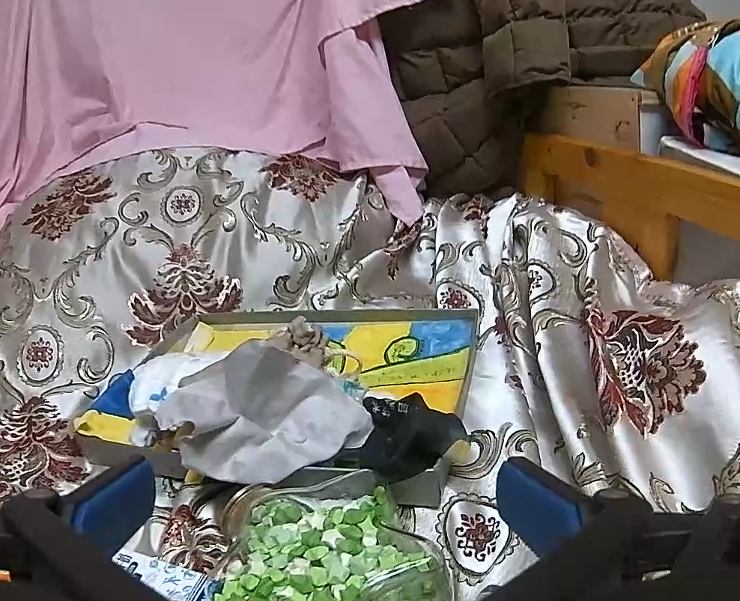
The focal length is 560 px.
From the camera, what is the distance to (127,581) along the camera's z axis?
6.1cm

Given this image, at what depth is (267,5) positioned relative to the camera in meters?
1.020

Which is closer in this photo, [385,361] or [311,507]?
[311,507]

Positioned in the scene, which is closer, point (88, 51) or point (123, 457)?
point (123, 457)

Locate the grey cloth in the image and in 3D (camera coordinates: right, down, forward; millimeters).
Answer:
(271, 415), at (-72, 84, 397)

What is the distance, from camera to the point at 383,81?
831mm

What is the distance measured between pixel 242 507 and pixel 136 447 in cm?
13.8

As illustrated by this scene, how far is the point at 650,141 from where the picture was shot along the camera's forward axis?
1.927 feet

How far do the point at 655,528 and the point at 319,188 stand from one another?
74.9 cm

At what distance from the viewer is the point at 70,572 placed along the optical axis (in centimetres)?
6.1

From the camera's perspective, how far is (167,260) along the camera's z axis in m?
0.698

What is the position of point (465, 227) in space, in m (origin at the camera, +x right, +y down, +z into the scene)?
(0.123, -0.094, 0.707)

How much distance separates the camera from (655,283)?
20.87 inches

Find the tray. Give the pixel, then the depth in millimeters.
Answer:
(425, 485), 361 millimeters

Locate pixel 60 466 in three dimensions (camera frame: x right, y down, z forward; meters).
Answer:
(-0.292, 0.156, 0.453)

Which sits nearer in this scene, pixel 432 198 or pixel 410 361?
pixel 410 361

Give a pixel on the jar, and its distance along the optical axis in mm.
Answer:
(332, 556), 300 mm

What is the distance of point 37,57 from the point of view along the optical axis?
0.942 m

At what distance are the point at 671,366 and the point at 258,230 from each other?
53.4 centimetres

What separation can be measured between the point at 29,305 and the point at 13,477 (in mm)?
279
